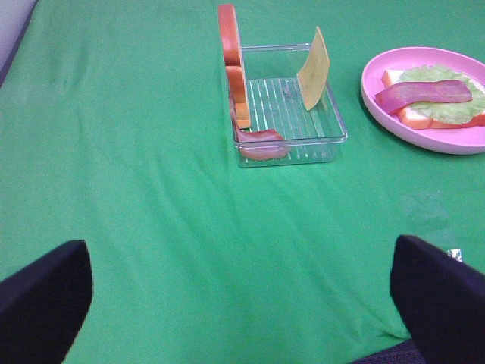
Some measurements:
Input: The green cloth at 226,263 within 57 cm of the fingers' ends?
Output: yes
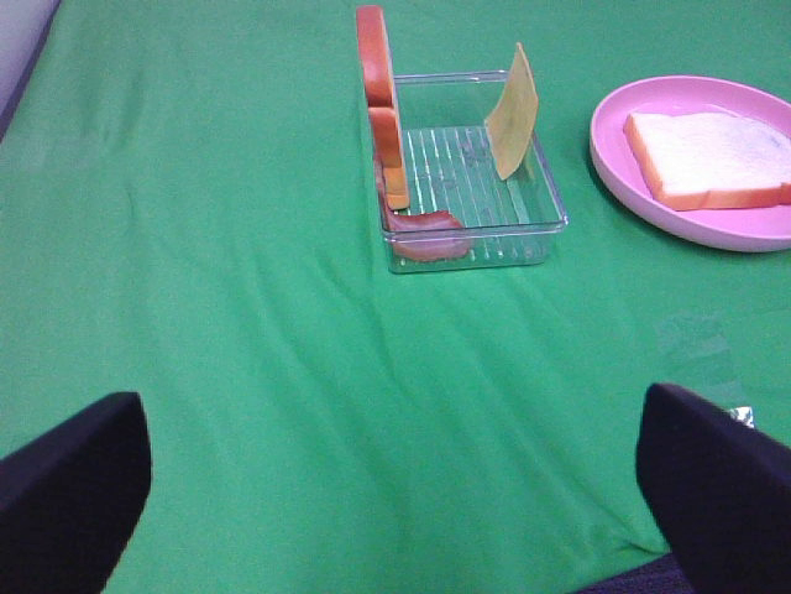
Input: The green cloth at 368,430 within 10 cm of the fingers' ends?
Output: no
